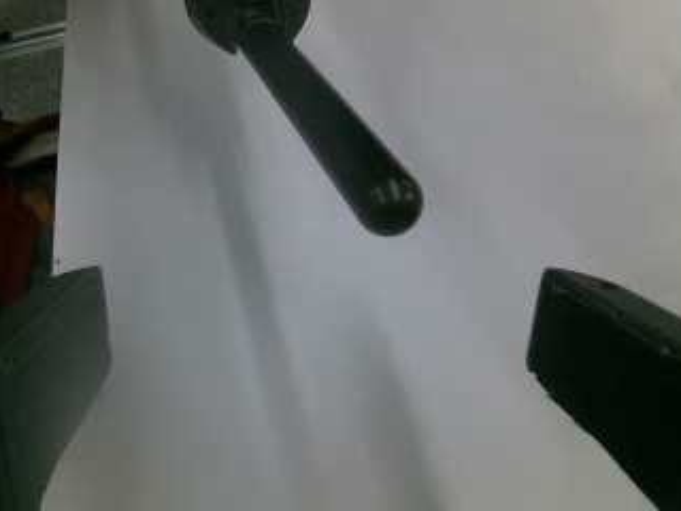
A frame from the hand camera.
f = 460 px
[request] Please work out how wide the handle at [371, 179] is.
[reply] Roughly 11 millimeters.
